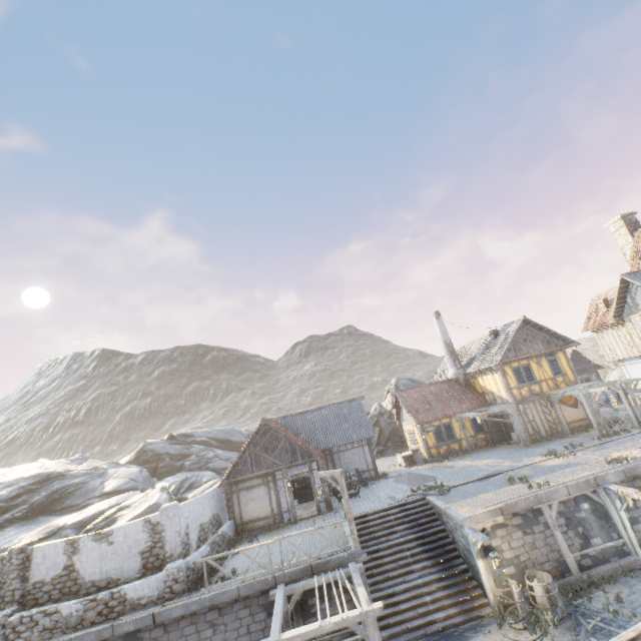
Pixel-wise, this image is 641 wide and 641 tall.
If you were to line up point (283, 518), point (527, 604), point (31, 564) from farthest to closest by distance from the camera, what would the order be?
point (283, 518)
point (31, 564)
point (527, 604)

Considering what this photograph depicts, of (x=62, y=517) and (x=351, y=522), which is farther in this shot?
(x=62, y=517)

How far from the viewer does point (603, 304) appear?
2845cm

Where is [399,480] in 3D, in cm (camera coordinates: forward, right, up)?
(2198, 539, -1096)

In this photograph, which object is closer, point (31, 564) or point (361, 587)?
point (361, 587)

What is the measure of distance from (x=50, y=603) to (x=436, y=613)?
1537 centimetres

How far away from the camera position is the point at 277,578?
1245cm

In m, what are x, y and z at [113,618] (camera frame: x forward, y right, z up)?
(12.09, -7.80, -11.24)

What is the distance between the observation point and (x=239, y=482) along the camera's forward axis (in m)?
18.8

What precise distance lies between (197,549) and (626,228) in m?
36.4

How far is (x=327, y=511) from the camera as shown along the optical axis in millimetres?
18609

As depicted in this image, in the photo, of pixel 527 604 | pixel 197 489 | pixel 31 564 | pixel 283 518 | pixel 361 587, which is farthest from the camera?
pixel 197 489

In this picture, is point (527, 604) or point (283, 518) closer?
point (527, 604)

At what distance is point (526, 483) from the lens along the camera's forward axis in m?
15.7

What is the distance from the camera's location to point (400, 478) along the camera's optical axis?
73.7ft

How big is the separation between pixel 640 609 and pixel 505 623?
439 cm

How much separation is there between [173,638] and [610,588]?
1648 centimetres

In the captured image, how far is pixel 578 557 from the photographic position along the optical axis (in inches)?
515

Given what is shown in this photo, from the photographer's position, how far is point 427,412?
2644cm

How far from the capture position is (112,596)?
12.3m

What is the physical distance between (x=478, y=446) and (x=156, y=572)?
74.7 ft

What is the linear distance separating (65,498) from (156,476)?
1038 centimetres

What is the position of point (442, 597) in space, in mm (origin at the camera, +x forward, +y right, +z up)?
(13031, 4948, -11260)
